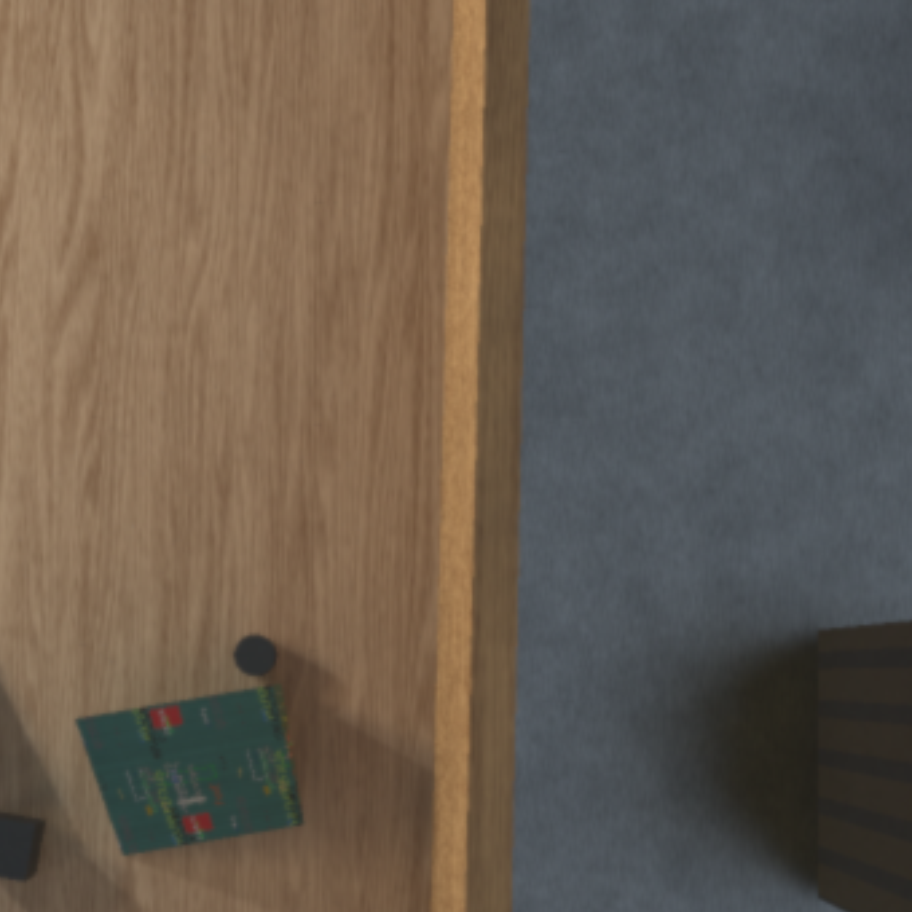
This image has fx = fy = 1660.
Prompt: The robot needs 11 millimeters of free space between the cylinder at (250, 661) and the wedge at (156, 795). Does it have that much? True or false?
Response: false

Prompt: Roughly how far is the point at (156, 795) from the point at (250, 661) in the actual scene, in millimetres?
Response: 103 millimeters

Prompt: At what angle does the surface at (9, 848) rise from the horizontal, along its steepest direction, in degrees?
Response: 0°

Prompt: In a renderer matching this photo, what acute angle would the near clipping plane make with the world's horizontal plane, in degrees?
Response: 8°

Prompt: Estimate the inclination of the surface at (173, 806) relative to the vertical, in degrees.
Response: 43°

